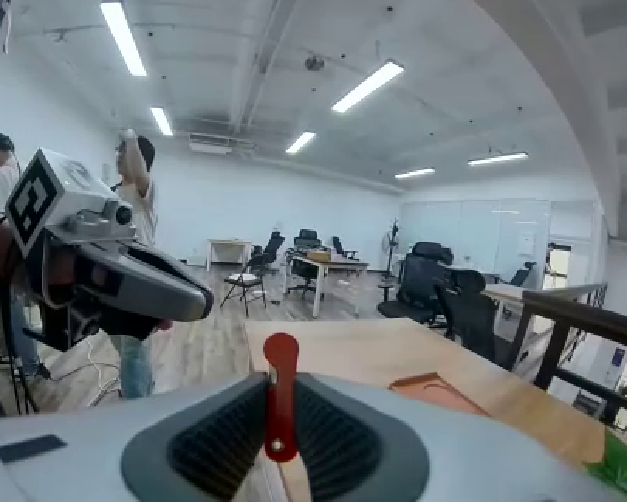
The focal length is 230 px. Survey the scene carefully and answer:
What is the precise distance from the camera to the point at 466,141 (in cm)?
508.1

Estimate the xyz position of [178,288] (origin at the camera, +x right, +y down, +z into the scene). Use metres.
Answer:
(-0.089, 0.025, 0.138)

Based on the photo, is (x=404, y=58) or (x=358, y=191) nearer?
(x=404, y=58)

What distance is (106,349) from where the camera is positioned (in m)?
1.419

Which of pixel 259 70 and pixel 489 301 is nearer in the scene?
pixel 489 301

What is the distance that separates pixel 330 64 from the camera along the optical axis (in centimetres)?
296.5

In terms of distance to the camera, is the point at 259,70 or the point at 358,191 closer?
the point at 259,70

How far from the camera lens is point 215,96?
358.3 cm

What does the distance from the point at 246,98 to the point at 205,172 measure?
2.165 meters

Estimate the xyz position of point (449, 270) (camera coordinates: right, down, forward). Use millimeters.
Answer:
(834, 113, 1359)

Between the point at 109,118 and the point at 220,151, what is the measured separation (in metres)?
2.505

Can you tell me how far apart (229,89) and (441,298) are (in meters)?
4.299

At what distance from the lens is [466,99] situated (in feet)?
11.283

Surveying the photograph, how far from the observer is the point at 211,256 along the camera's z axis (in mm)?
5059

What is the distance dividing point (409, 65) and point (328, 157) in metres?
3.307

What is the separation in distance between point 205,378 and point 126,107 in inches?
198.19

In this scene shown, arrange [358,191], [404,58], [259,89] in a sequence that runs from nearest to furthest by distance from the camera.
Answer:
[404,58], [259,89], [358,191]

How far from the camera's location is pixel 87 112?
257.8cm

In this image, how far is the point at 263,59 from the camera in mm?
2696

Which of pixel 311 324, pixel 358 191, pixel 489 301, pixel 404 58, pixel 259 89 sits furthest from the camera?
pixel 358 191

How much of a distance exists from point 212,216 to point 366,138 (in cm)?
416.8

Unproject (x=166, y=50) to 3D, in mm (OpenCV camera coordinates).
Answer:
(-1883, -2789, 2217)

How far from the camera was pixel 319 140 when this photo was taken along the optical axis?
5.655 m
